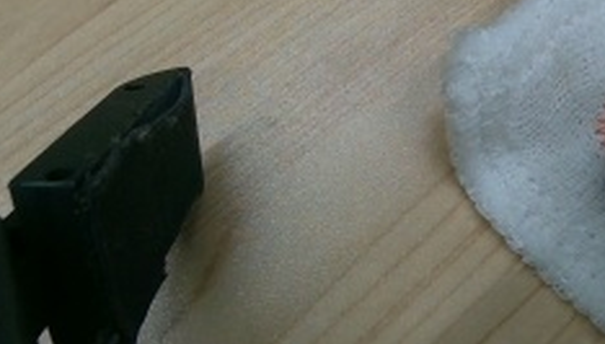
What's the spatial distance between the spot at pixel <84, 174> and the spot at pixel <329, 109>?
a. 0.055 m
b. 0.089 m
c. 0.146 m
Answer: a
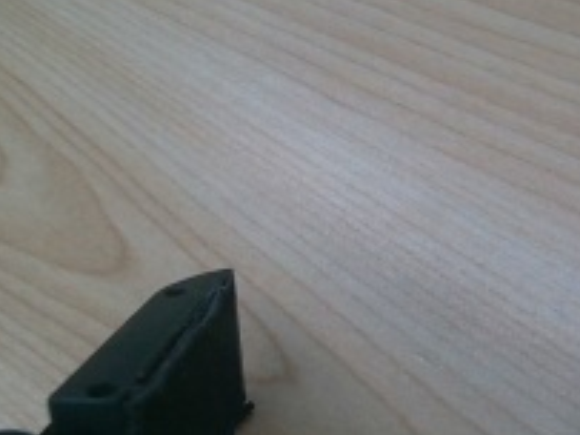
What's the spatial distance between the spot at pixel <61, 167> and the spot at pixel <192, 307>?
a. 0.074 m
b. 0.046 m
Answer: a
